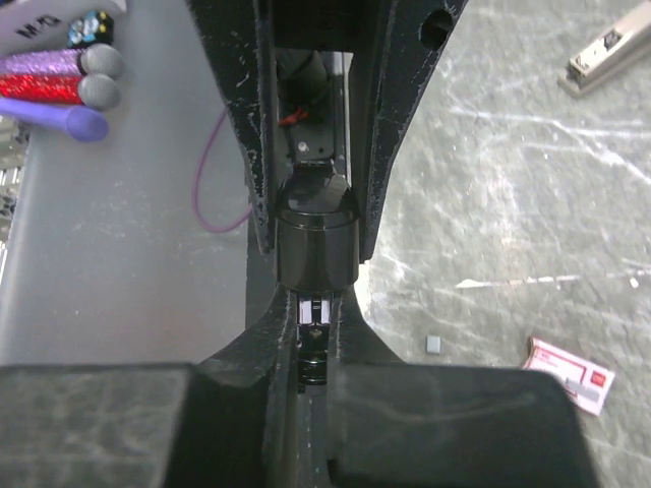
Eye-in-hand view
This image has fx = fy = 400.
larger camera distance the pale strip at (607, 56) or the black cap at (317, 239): pale strip
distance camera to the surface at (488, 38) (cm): 45
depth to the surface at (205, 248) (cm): 48
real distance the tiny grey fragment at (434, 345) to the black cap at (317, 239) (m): 0.30
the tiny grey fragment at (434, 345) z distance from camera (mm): 377
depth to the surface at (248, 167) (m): 0.12
